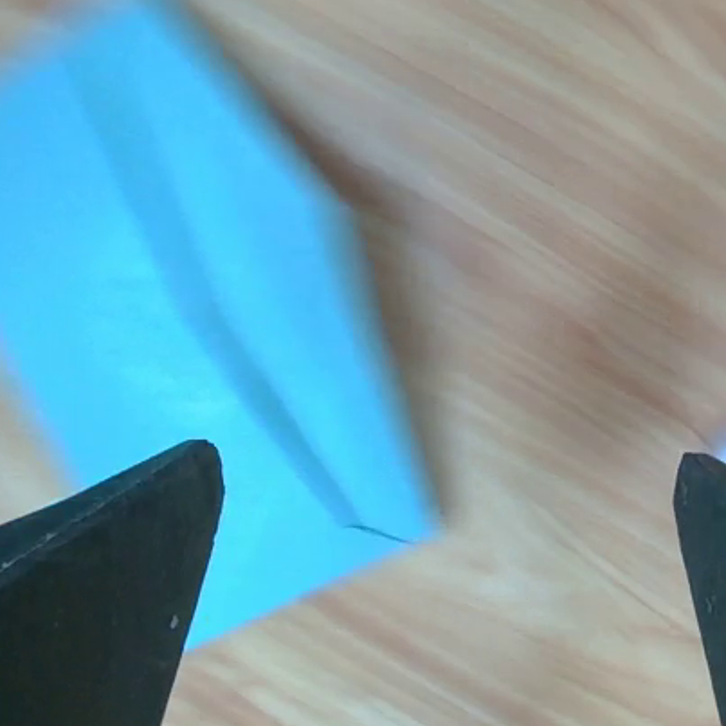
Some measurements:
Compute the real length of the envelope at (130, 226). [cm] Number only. 21.9
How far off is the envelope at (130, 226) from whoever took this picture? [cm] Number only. 27.3
